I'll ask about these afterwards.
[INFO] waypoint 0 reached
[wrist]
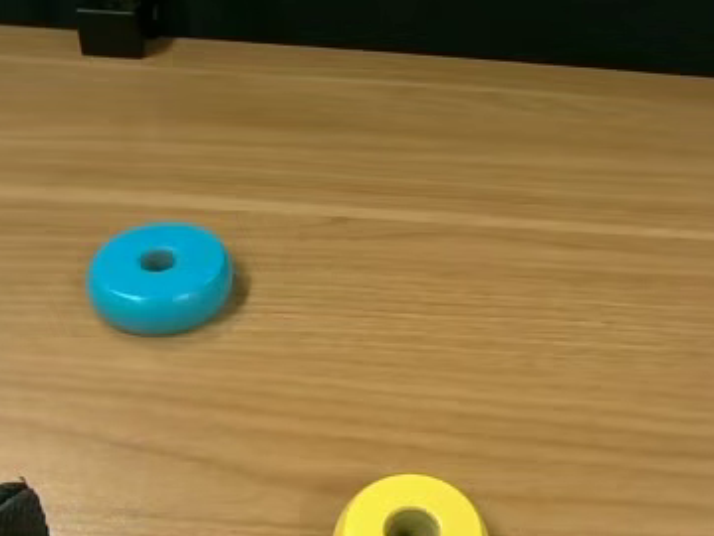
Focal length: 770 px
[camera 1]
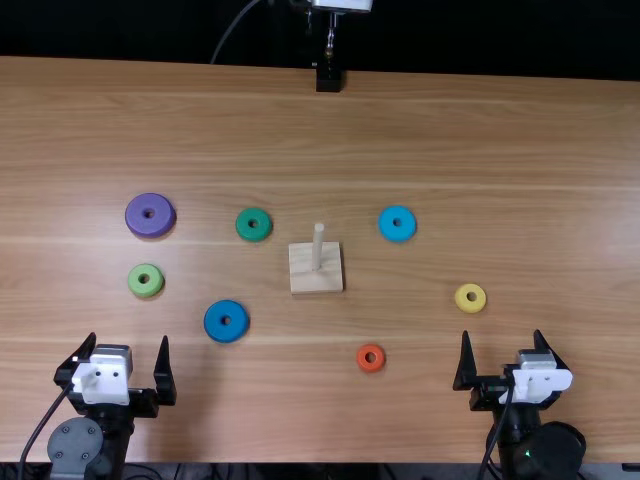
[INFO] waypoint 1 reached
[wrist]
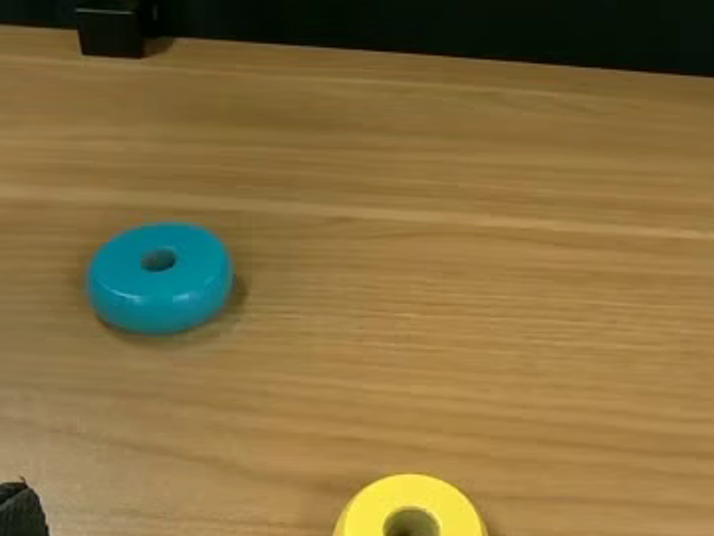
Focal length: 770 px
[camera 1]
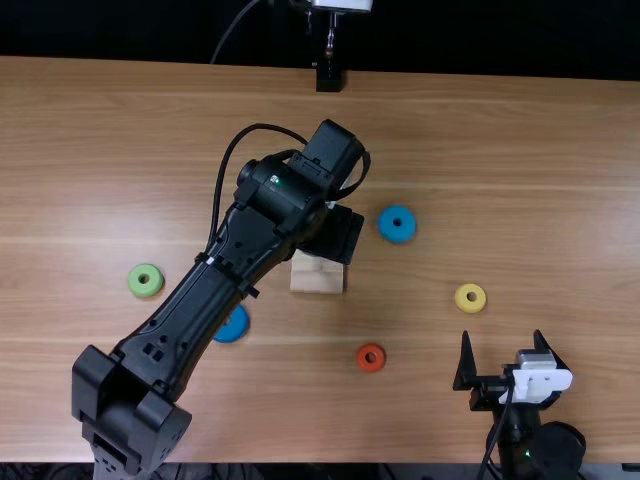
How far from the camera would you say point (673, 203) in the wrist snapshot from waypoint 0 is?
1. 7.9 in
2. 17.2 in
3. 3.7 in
2
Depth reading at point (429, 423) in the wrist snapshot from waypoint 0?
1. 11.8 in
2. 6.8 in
1
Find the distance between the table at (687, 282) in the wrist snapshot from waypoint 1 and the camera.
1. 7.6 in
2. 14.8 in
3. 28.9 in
2
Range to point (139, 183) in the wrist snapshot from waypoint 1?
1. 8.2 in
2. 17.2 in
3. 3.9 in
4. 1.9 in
2
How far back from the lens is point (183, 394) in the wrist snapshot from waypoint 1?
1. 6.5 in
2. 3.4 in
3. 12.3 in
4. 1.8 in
3
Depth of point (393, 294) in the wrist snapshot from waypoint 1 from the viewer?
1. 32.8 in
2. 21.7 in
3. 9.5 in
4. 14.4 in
4
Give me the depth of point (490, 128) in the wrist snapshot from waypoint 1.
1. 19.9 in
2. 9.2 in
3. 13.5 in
1
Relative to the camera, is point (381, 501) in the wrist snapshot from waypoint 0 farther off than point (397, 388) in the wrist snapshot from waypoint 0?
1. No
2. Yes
1
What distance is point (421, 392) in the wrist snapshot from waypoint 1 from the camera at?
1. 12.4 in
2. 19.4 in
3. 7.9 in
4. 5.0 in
1
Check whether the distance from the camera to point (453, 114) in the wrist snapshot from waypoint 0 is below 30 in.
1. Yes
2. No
1
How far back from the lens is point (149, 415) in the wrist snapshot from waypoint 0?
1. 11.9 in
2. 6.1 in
1
